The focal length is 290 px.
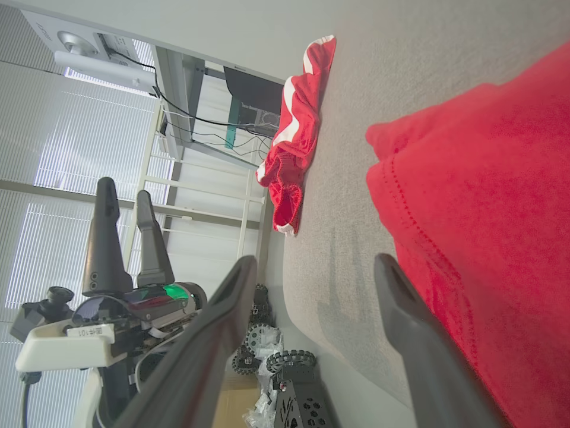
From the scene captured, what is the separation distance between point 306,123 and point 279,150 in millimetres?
51

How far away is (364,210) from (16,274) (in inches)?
97.92

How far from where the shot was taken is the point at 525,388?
0.274ft

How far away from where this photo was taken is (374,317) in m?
0.199

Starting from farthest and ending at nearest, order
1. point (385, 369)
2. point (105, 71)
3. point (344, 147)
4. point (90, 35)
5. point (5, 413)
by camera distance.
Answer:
point (5, 413) > point (105, 71) > point (90, 35) > point (344, 147) > point (385, 369)

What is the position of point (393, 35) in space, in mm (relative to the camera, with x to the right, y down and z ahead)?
(80, -132, 219)

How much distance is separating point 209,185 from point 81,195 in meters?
0.818

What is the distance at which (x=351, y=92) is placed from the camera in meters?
0.288

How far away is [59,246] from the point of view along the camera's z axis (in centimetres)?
199.3

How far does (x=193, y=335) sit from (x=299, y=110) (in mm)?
385

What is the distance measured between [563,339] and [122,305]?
21.5cm

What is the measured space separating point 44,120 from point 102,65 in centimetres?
131.5

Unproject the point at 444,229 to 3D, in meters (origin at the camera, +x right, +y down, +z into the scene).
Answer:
(0.057, 0.005, 0.101)

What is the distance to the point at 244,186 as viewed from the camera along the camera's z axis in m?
2.348

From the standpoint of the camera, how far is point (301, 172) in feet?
1.373

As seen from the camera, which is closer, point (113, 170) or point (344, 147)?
point (344, 147)

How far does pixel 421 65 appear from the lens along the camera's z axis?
0.577 ft

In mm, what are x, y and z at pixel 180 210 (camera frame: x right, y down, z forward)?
(-764, -20, 2255)

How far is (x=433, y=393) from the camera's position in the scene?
0.057 meters

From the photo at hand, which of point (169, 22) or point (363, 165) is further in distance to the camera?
point (169, 22)

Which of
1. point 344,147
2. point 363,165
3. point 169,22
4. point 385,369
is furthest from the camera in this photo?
point 169,22

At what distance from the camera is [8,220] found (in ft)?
6.426

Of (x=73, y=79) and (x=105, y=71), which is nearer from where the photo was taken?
(x=105, y=71)
